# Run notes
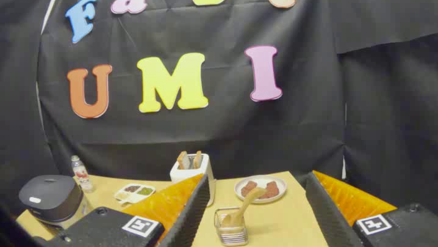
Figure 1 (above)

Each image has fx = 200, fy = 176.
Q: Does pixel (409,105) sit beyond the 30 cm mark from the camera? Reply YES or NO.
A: YES
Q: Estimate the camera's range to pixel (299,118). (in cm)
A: 96.5 cm
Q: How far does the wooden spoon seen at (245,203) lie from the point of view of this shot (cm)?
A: 43.3 cm
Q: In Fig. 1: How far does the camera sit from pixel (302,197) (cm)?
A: 61.5 cm
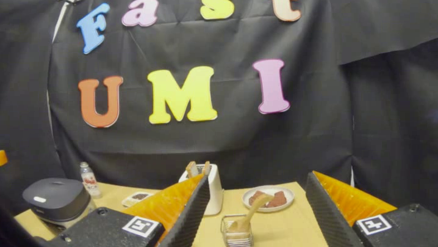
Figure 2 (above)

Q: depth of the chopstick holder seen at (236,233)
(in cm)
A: 41.1 cm
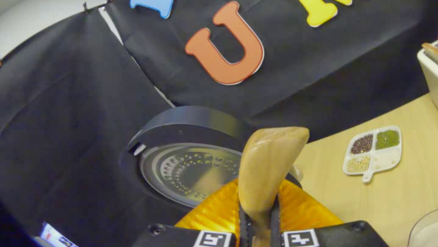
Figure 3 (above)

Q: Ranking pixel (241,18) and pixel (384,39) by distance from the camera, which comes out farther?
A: pixel (241,18)
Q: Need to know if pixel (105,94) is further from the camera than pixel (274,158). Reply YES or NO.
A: YES
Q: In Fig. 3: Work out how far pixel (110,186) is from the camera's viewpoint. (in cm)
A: 78.9 cm
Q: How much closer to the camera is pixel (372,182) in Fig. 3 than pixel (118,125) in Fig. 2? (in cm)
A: 62.7 cm
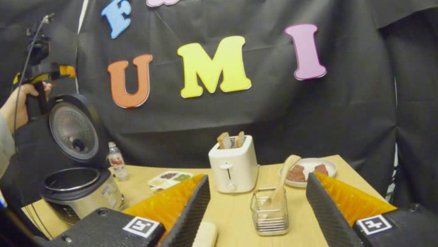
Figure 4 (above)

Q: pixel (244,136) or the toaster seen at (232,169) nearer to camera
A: the toaster seen at (232,169)
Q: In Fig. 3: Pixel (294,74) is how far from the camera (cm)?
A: 62.4 cm
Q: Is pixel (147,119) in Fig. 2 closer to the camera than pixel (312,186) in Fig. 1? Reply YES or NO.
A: NO
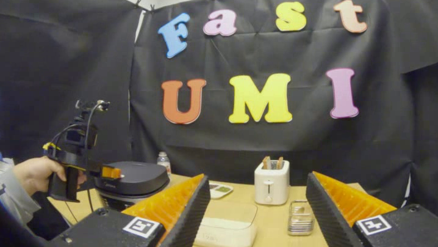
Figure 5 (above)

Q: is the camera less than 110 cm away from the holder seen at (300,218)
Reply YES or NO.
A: YES
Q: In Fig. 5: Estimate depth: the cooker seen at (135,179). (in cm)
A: 48.2 cm
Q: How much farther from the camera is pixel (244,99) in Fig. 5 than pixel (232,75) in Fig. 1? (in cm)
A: 17.6 cm
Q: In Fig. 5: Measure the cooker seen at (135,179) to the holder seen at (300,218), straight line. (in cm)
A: 45.2 cm
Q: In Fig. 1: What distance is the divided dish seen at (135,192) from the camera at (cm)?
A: 75.3 cm
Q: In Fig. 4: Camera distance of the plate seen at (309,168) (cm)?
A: 63.3 cm
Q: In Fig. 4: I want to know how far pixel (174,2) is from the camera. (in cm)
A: 87.7 cm
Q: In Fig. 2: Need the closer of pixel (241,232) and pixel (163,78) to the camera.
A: pixel (241,232)
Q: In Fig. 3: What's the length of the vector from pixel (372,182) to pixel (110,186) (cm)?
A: 99.7 cm
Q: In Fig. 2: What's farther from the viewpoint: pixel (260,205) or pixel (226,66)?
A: pixel (226,66)
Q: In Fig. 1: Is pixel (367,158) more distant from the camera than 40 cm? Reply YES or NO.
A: YES
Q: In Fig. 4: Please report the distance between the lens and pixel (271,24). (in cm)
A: 80.5 cm
